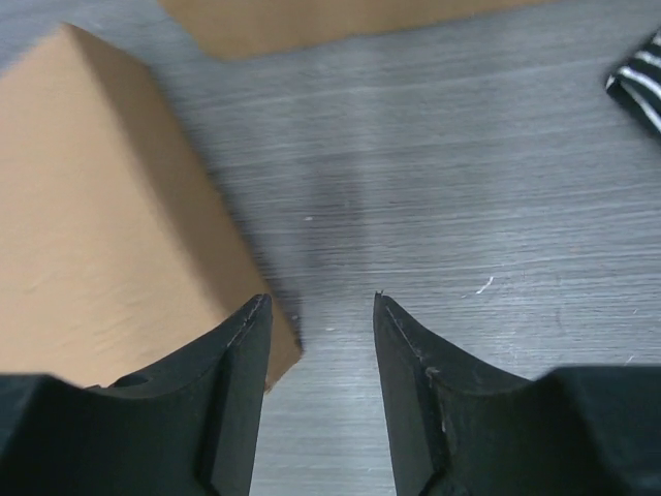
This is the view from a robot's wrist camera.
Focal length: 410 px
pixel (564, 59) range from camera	8 inches.
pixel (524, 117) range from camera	8 inches.
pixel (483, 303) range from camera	9 inches.
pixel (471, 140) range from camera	8 inches.
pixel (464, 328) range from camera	9 inches.
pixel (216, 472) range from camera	3 inches.
